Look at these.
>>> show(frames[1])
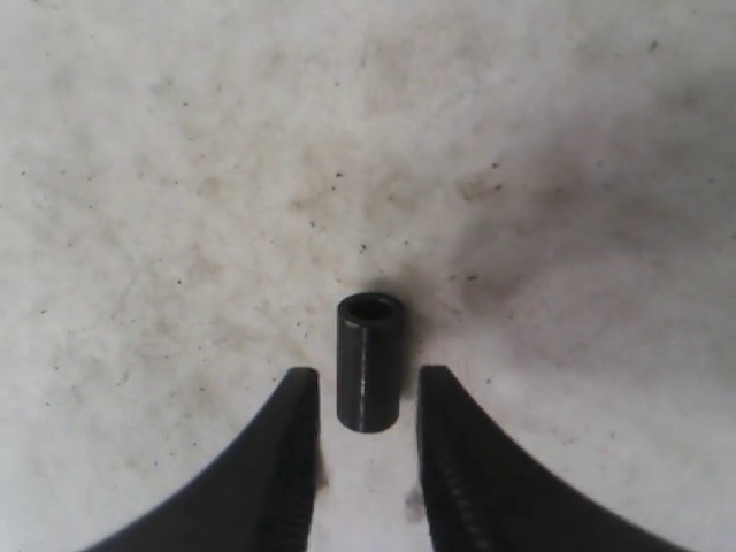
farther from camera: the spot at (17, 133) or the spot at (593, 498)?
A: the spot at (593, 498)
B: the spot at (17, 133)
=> B: the spot at (17, 133)
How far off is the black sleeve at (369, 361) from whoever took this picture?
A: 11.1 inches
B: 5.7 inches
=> B: 5.7 inches
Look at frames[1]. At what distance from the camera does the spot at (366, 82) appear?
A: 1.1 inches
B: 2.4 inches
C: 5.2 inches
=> C: 5.2 inches
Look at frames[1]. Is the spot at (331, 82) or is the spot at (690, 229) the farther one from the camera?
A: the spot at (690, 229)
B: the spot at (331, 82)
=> B: the spot at (331, 82)
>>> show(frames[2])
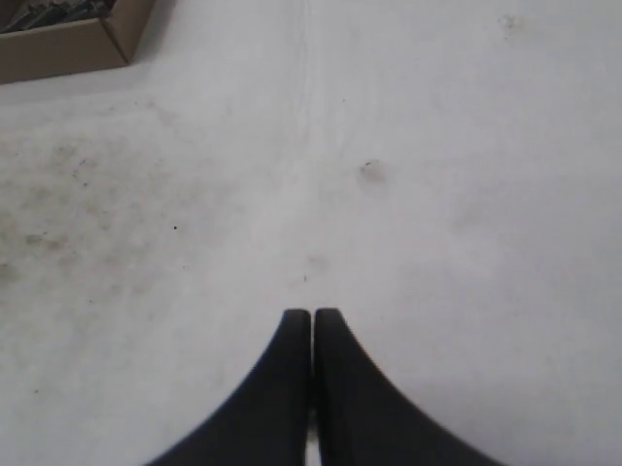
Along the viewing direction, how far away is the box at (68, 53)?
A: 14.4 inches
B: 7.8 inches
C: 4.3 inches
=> A: 14.4 inches
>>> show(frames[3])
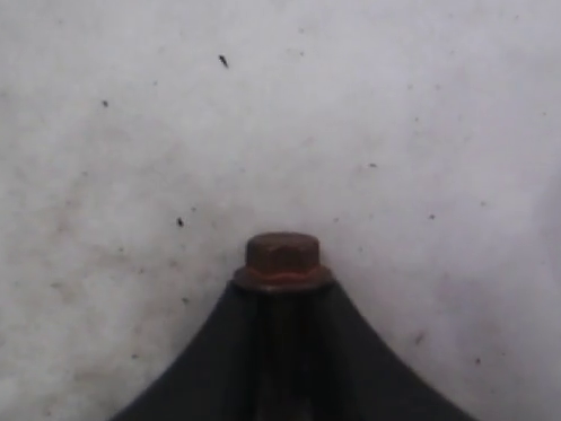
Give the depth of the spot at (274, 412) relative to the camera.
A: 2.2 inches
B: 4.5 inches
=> B: 4.5 inches
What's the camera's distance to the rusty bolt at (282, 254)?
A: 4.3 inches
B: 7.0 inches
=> A: 4.3 inches
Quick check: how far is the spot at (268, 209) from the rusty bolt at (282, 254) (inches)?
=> 0.6 inches.
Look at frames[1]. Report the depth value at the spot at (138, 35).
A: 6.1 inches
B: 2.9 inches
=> A: 6.1 inches
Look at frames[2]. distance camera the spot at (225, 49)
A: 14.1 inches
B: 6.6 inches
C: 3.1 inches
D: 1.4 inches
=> A: 14.1 inches
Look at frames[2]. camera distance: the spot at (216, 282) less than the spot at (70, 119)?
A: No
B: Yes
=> B: Yes
